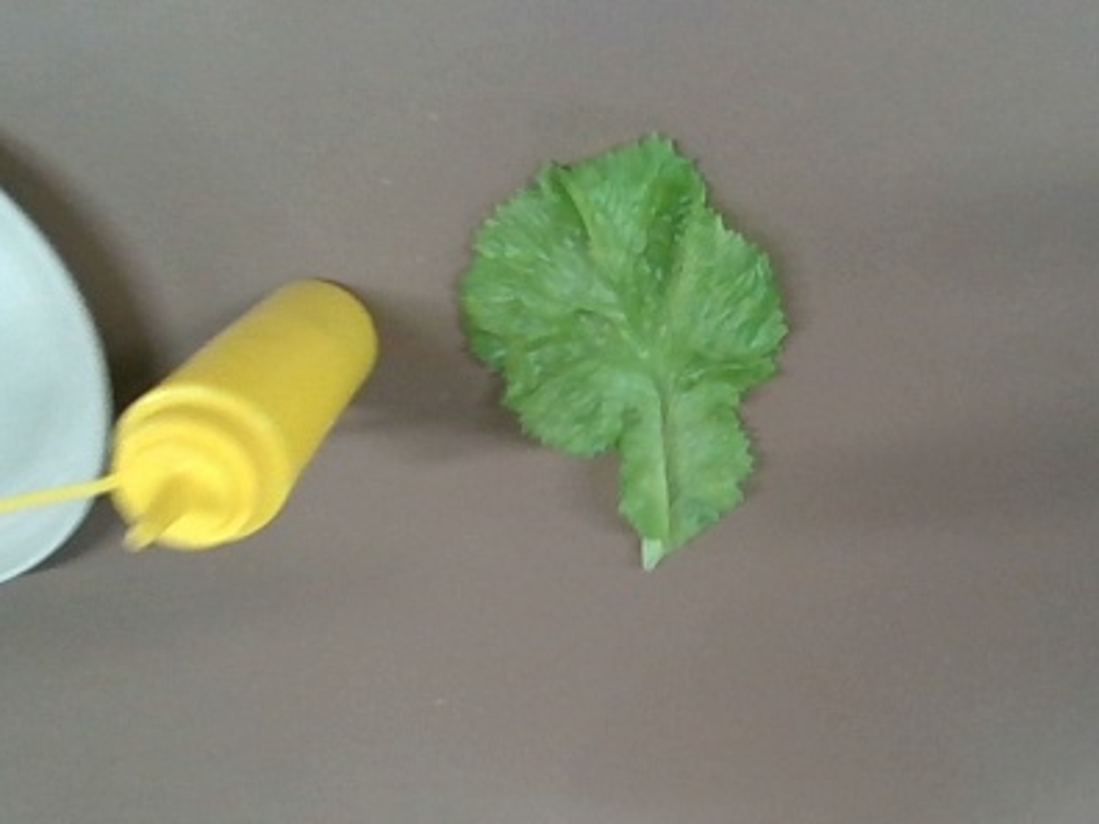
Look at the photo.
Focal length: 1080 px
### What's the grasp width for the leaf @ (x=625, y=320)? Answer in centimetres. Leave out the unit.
10.9

